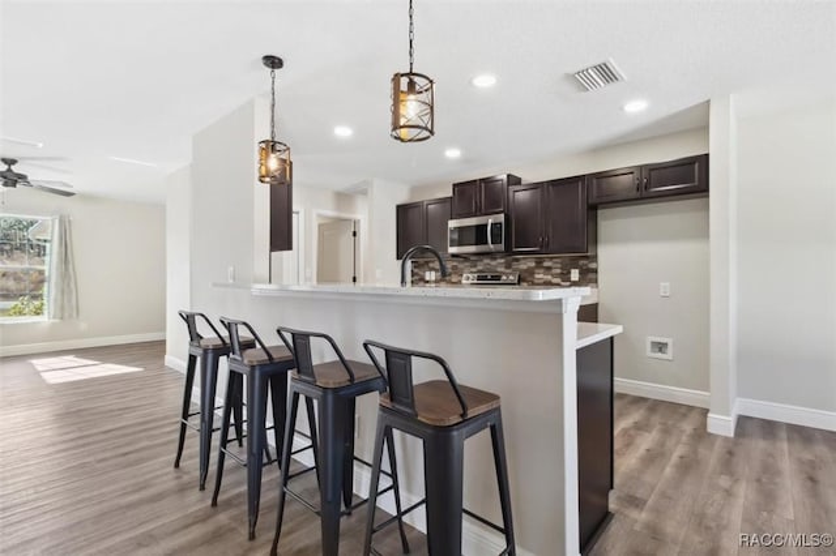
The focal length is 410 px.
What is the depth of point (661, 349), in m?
3.871
